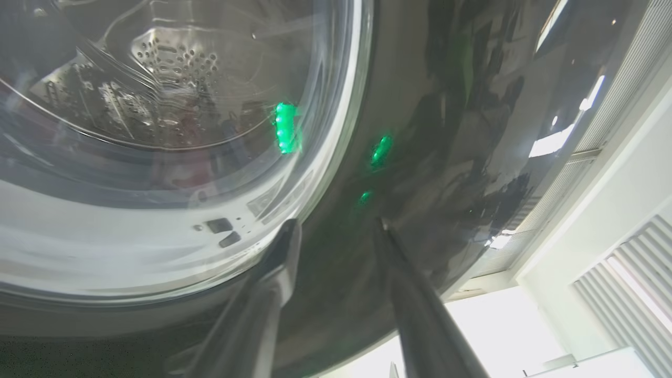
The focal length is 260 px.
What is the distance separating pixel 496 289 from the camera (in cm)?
214.9

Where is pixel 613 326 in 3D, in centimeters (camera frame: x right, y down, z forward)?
(174.0, 90.5, 151.1)

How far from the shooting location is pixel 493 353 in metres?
1.76

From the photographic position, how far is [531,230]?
1912 millimetres

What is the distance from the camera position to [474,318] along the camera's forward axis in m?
1.97

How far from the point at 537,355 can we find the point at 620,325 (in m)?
0.54

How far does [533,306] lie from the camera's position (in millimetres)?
1987

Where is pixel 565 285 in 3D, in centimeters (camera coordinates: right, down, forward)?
(163.6, 73.7, 178.3)

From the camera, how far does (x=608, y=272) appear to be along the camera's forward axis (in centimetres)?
153.4

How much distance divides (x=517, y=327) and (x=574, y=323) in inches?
14.32

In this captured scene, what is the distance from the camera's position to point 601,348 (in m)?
1.56

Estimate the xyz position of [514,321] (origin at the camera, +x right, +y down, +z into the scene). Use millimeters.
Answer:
(1349, 1051, 1911)

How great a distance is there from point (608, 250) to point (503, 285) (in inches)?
33.30

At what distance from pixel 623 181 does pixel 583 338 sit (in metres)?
1.12

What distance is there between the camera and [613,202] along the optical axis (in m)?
1.45

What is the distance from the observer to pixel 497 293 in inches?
82.98
